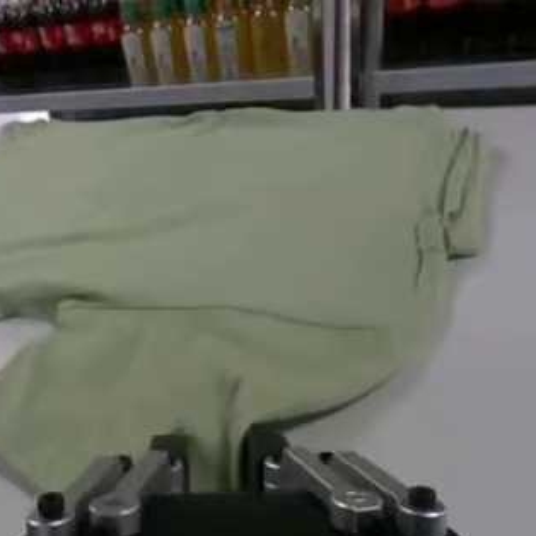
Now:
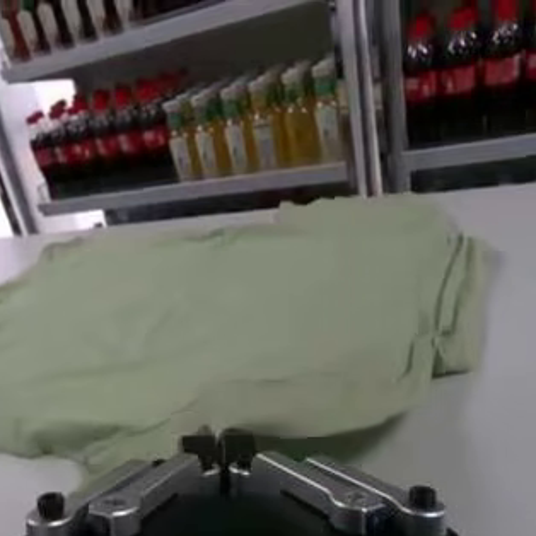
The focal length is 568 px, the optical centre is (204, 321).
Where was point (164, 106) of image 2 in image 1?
out of view
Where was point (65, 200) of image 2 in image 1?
[3, 97]
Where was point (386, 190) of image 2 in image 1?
[355, 108]
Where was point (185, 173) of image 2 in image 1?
[138, 75]
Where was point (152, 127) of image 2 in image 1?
[103, 18]
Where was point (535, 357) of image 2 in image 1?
[517, 299]
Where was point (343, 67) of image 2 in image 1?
out of view
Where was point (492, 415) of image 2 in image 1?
[464, 367]
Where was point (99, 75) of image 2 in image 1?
out of view
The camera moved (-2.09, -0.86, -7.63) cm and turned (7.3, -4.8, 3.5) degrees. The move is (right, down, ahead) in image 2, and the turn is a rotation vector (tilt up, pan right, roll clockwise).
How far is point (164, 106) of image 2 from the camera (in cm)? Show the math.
In image 1: out of view, so can't triangulate
Estimated depth ≈ 134.9 cm
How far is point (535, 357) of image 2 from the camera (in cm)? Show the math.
In image 1: (517, 299)
Lens distortion: small
Corrected for the turn = (517, 299) rotated by (-7.3, 4.8, -3.5) degrees = (583, 351)
Parallax in x = 583 - 535 = 48 px
Pixels from centre = 583 - 204 = 379 px
Depth = (focal length × move right - pixels from centre × move ahead) / parallax = (568 × (-2.09) - 379 × (-7.63)) / 48 = (-1187.12 - (-2891.77)) / 48 = 1704.65 / 48 = 35.5 cm
